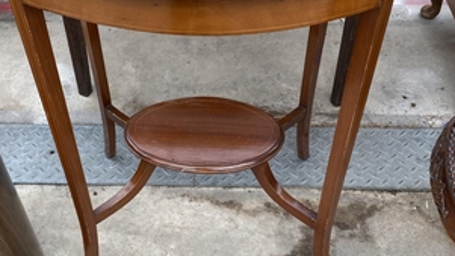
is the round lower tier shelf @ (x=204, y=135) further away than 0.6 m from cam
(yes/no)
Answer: Yes
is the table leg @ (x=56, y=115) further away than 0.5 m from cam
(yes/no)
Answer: Yes
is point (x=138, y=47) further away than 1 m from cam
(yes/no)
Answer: Yes
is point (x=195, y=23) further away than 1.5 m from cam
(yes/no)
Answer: No
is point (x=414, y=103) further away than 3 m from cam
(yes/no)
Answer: No
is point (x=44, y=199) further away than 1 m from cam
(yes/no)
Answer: Yes
